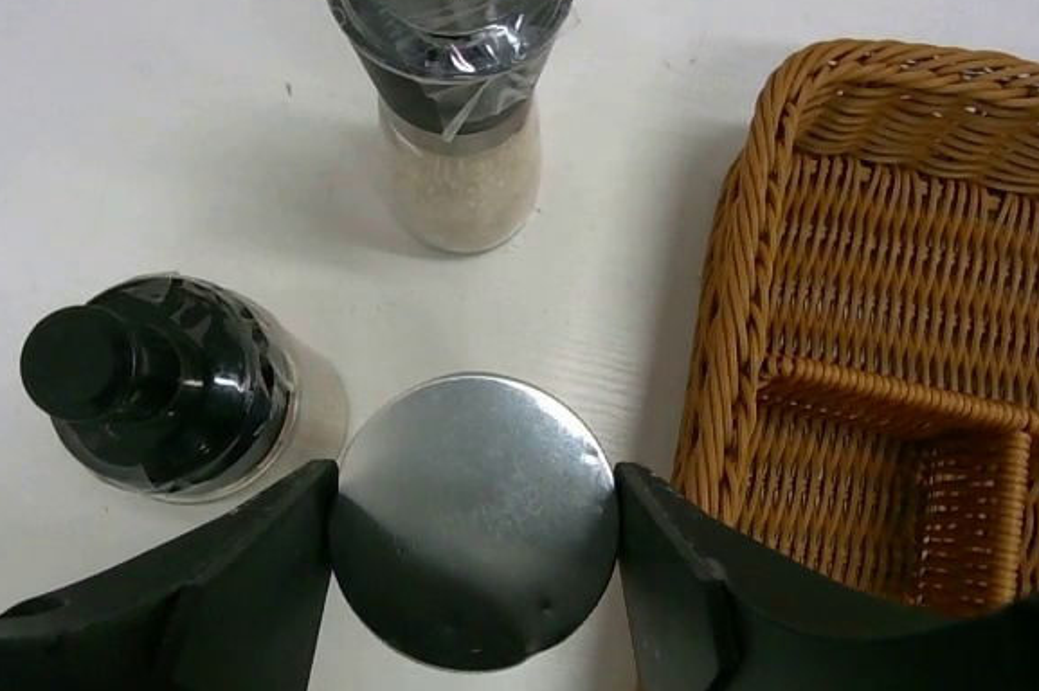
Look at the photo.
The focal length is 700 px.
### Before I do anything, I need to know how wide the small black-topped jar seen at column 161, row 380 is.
I'd say 6.1 centimeters.

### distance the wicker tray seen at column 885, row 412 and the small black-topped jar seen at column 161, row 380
Close to 23.1 centimeters.

